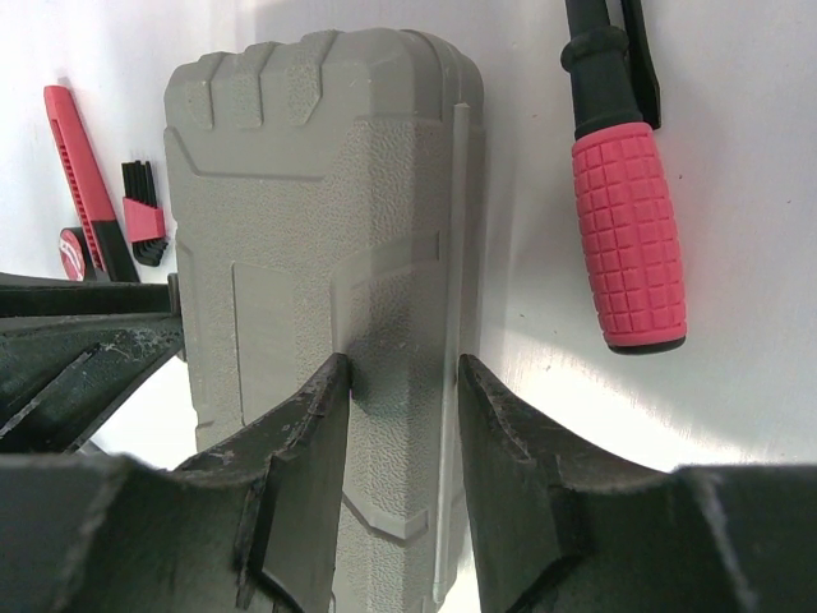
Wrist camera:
Q1. After exchanging the two side halves of this picture, would the left half contain the red disc?
A. no
B. yes
A1. A

Q2. If I add a logo on one half, which half makes it overlap the red disc, right or left?
A. left
B. right
A2. A

